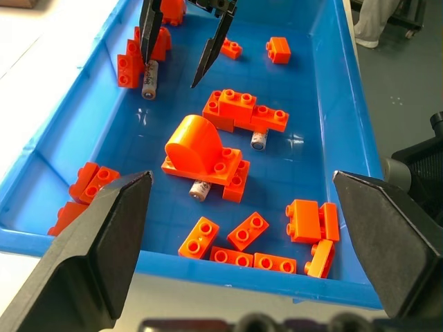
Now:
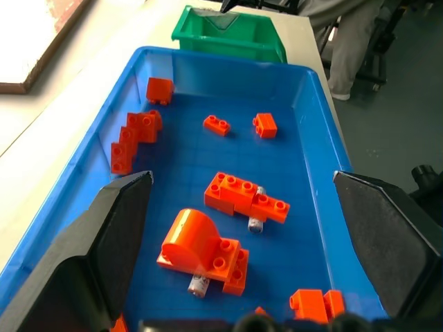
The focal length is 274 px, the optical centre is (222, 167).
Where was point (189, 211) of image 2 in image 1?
[193, 116]
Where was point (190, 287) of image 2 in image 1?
[192, 190]
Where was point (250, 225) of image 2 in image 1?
[252, 141]
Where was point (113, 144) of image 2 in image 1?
[119, 55]
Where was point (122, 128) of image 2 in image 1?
[129, 40]
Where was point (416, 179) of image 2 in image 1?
[433, 126]
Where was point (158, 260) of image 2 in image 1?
[163, 166]
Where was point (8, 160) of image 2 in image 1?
[20, 72]
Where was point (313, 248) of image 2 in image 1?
[314, 168]
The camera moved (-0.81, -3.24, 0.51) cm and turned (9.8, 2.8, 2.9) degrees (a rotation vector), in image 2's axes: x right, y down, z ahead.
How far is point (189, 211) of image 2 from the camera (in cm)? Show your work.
Same point in image 1: (193, 116)
Lens distortion: small
Corrected for the turn = (193, 116) rotated by (-9.8, -2.8, -2.9) degrees = (179, 165)
Disparity in y = 165 - 211 = -46 px
Pixels from centre = 165 - 167 = -2 px
Depth = (focal length · move down - pixels from centre · move ahead) / disparity = (274 · (-3.24) - (-2) · 0.51) / (-46) = (-887.76 - (-1.02)) / (-46) = -886.74 / (-46) = 19.3 cm
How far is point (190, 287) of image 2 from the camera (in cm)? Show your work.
Same point in image 1: (192, 190)
Lens distortion: small
Corrected for the turn = (192, 190) rotated by (-9.8, -2.8, -2.9) degrees = (180, 241)
Disparity in y = 241 - 287 = -46 px
Pixels from centre = 241 - 167 = 74 px
Depth = (focal length · move down - pixels from centre · move ahead) / disparity = (274 · (-3.24) - 74 · 0.51) / (-46) = (-887.76 - 37.74) / (-46) = -925.5 / (-46) = 20.1 cm
